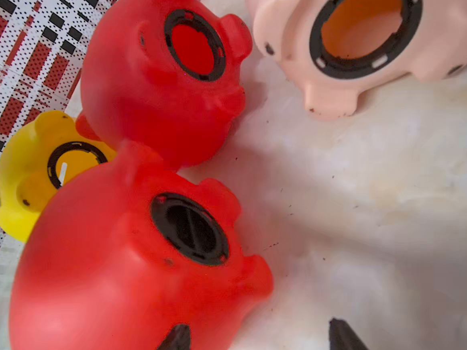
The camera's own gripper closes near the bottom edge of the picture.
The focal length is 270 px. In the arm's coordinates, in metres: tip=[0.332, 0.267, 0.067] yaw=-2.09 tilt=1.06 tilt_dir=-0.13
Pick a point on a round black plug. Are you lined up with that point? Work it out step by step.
Round black plug: at (190, 228)
Where the gripper would land if lowered straight down: (317, 345)
Offset right in the picture: about -0.028 m
Offset up in the picture: about 0.043 m
Picture right, in the arm's axes = (cos(yaw), sin(yaw)) = (cos(-2.09), sin(-2.09)) = (-0.496, -0.868)
Picture up, in the arm's axes = (-sin(yaw), cos(yaw)) = (0.868, -0.496)
Move = offset right * picture right + offset up * picture up = -0.028 * (-0.496, -0.868) + 0.043 * (0.868, -0.496) = (0.051, 0.003) m
Goal = tip + move = (0.332, 0.267) + (0.051, 0.003) = (0.383, 0.270) m
Distance to move = sqrt(0.051^2 + 0.003^2) = 0.051 m
Lined up (within 0.02 m)? 0.051 >= 0.02, so no
